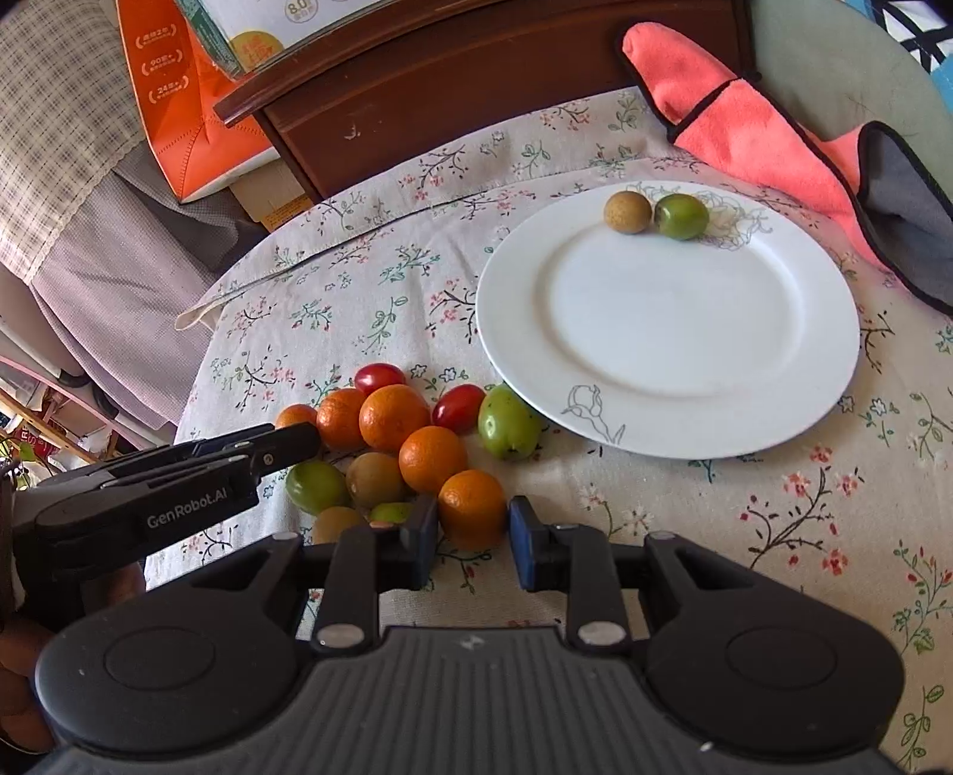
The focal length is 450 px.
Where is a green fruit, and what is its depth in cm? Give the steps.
Location: (511, 428)
Endpoints: (482, 403), (533, 452)
Apparent size = sqrt((533 - 482)^2 + (452 - 403)^2) = 71 px
Real size ≈ 3.0 cm
Depth = focal length * real size / apparent size = 450 * 3.0 / 71 = 19.0 cm
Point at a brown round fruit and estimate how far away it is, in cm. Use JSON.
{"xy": [372, 477], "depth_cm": 18.9}
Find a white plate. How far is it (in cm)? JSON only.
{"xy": [716, 346], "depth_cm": 18.5}
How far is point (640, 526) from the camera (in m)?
0.158
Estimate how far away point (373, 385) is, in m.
0.229
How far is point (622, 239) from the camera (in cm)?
24.3
